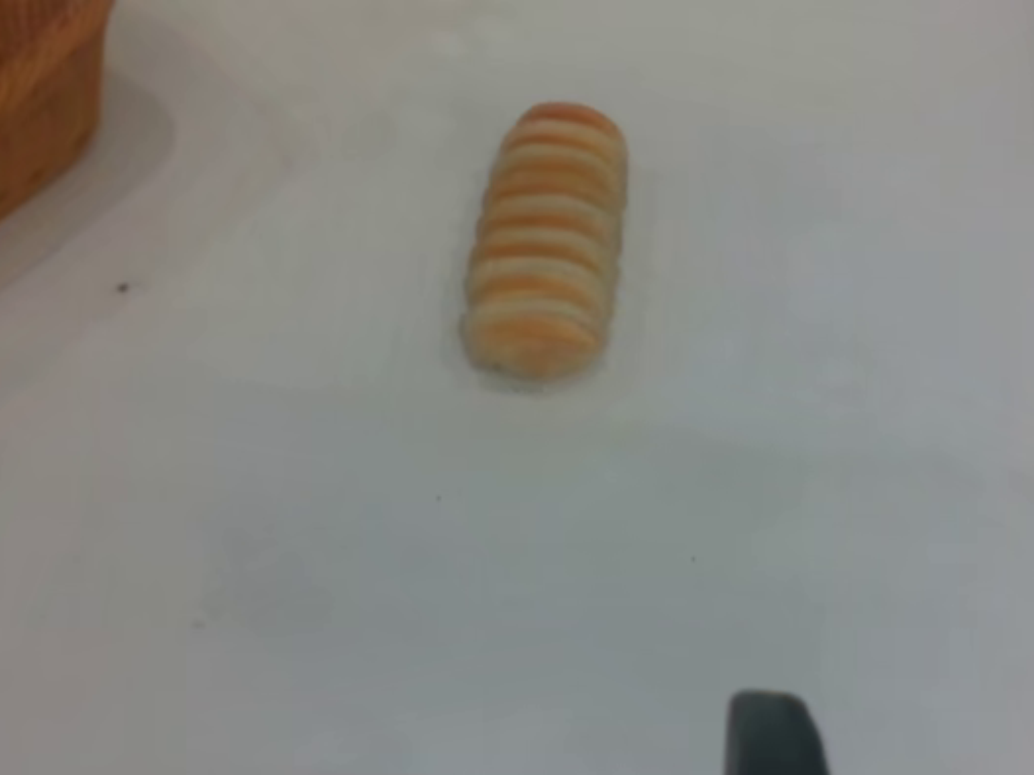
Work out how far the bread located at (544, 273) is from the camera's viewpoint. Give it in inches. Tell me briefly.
In this image, the depth of the bread located at (544, 273) is roughly 19.4 in.
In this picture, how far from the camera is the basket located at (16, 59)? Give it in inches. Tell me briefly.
From where the picture was taken, the basket located at (16, 59) is about 18.0 in away.
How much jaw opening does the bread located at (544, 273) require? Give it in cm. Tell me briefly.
The estimated width of the bread located at (544, 273) is 6.1 cm.
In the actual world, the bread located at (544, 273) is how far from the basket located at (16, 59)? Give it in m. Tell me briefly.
distance from the bread located at (544, 273) to the basket located at (16, 59) is roughly 0.216 m
